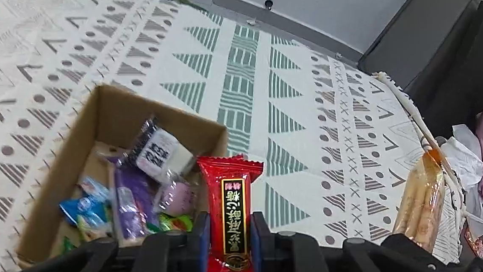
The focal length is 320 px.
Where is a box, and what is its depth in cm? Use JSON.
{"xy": [112, 116], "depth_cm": 33.5}
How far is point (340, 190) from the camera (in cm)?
47.7
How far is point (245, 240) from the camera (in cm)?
13.9
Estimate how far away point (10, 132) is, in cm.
32.9
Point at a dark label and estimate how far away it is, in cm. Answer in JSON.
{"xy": [234, 229], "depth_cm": 14.1}
